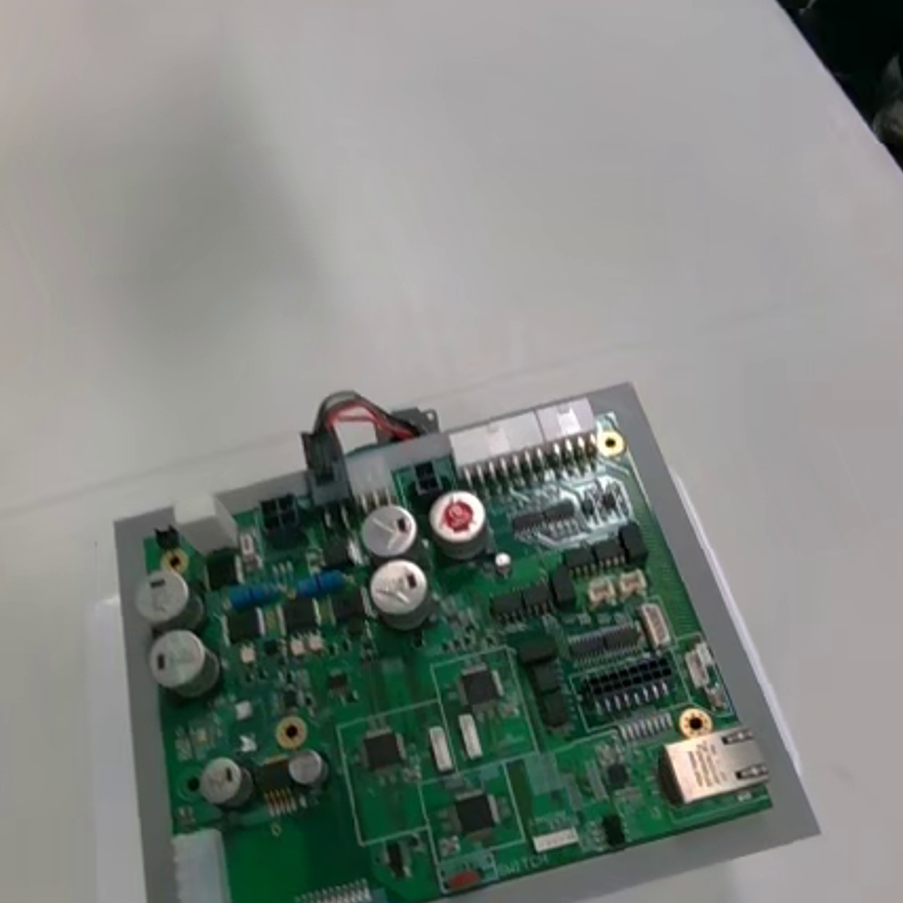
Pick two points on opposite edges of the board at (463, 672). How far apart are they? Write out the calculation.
Physical size ≈ 16.9 cm
Endpoints: (165, 750), (694, 613)
Apparent size = √((694 − 165)² + (750 − 613)²) = 546 px
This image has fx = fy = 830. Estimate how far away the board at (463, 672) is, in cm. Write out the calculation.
Depth = focal length × physical size ÷ apparent size = 830 × 16.9 ÷ 546 = 25.7 cm
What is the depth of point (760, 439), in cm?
43.9
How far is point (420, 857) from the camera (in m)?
0.236
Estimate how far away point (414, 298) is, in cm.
51.3
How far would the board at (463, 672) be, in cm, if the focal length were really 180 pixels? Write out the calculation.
Depth = focal length × physical size ÷ apparent size = 180 × 16.9 ÷ 546 = 5.6 cm
